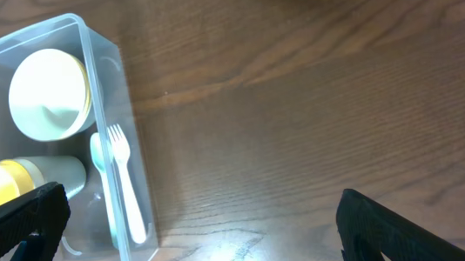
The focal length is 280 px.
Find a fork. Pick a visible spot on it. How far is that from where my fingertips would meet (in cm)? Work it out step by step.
Where the fingertips would meet: at (198, 209), depth ~ 9.5 cm
Fork: at (118, 141), depth ~ 38.4 cm
Forward = object depth - fingertip depth = 38.4 - 9.5 = 28.9 cm
Right of the fingertips ~ -10.8 cm
Down from the fingertips ~ 1.3 cm
Straight-line distance = sqrt(forward**2 + right**2 + down**2) = sqrt(28.9**2 + (-10.8)**2 + 1.3**2) = 30.9 cm
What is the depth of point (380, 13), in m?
0.32
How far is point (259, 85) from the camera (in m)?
0.35
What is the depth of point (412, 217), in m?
0.30
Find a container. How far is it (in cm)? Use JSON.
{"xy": [63, 33], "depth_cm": 33.1}
